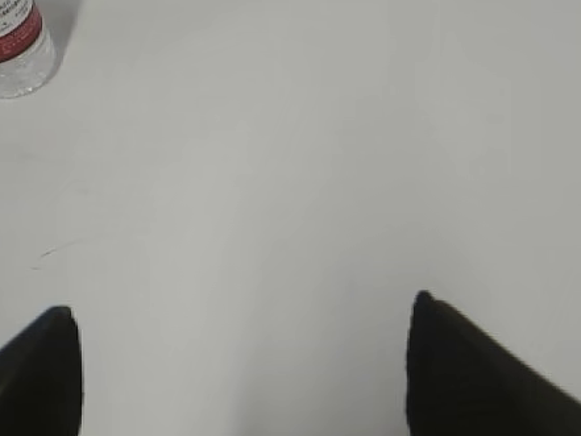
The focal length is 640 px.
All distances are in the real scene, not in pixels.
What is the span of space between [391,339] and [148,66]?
0.858ft

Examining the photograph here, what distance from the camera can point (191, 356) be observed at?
1.136ft

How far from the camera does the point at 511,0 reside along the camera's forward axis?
49.6cm

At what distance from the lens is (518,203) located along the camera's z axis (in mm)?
398

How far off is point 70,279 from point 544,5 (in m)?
0.389

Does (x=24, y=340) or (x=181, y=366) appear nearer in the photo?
(x=24, y=340)

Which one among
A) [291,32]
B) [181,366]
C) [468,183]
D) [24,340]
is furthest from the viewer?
[291,32]

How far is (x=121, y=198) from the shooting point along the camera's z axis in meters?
0.401

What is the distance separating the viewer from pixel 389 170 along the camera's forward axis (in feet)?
1.350

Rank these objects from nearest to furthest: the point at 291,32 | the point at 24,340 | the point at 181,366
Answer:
1. the point at 24,340
2. the point at 181,366
3. the point at 291,32

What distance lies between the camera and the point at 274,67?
0.462 meters

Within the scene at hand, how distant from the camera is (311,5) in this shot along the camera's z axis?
0.497m

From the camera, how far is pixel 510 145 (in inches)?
16.60

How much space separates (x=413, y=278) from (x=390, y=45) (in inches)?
7.42

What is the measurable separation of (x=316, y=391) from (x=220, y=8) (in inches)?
12.07

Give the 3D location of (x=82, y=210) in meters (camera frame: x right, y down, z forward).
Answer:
(-0.130, -0.005, 0.397)

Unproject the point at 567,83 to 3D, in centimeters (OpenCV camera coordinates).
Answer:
(18.5, -9.1, 45.0)

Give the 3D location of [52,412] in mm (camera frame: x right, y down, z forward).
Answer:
(-38, 31, 101)

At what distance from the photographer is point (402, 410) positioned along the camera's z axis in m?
0.331

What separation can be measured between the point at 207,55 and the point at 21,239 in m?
0.187

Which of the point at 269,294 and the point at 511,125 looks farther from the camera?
the point at 511,125

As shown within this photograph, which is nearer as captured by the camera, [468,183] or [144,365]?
[144,365]

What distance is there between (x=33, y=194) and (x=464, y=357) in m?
0.361
